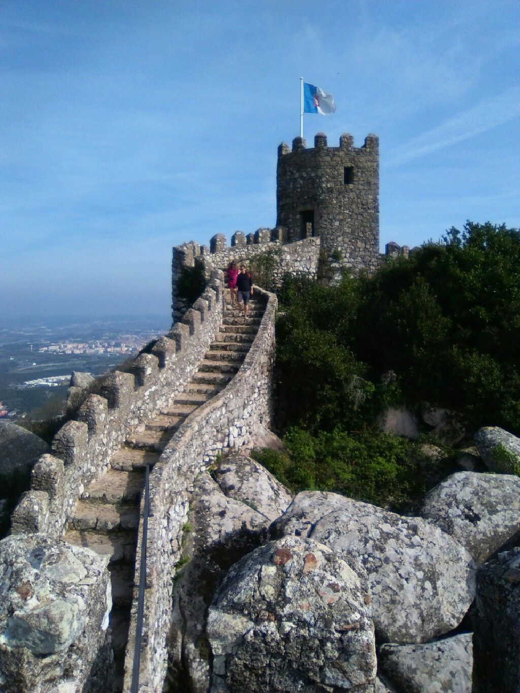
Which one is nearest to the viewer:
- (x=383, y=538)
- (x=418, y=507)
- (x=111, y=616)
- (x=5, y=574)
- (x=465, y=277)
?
(x=5, y=574)

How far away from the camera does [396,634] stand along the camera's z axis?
640 cm

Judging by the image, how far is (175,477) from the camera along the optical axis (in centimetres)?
774

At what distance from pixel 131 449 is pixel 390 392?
6846mm

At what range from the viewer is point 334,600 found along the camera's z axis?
4.80 m

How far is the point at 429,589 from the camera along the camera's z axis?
670 centimetres

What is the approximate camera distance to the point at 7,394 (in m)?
28.9

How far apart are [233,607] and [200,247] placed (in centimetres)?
1343

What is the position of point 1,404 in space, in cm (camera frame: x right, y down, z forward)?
(-1157, 262, 2505)

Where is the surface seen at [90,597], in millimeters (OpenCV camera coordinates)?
(-1430, 2111, 4703)

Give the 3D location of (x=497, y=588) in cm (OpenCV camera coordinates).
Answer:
(256, 260, 600)

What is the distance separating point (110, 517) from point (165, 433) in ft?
7.40

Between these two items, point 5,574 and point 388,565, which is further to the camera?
point 388,565

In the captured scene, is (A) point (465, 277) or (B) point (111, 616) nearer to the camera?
(B) point (111, 616)

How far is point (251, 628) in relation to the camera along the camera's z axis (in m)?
4.70

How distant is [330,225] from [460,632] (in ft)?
52.6

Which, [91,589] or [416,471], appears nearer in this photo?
[91,589]

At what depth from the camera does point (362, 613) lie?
4.79 metres

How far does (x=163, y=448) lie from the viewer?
28.2 feet

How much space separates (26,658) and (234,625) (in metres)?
1.63

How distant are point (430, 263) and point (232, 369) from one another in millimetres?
6634

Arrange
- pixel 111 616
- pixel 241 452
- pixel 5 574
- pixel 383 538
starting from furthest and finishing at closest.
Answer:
pixel 241 452 > pixel 383 538 > pixel 111 616 > pixel 5 574

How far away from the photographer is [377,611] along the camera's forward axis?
6.50 meters
